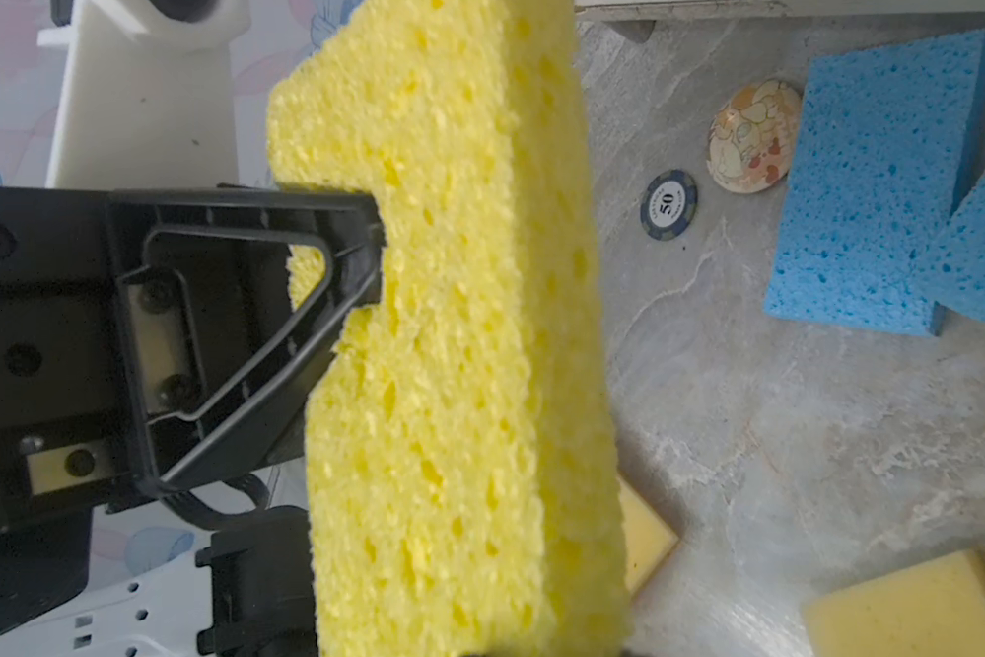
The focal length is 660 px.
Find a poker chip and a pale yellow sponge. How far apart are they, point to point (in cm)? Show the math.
Poker chip: at (667, 211), depth ~ 39.0 cm
Pale yellow sponge: at (462, 458), depth ~ 9.5 cm
Offset across the image ~ 10.9 cm
Depth offset = 39.0 - 9.5 = 29.5 cm
Straight-line distance = sqrt(offset across the image**2 + depth offset**2) = sqrt(10.9**2 + 29.5**2) = 31.4 cm
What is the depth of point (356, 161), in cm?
12.1
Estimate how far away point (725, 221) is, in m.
0.361
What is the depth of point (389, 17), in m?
0.110
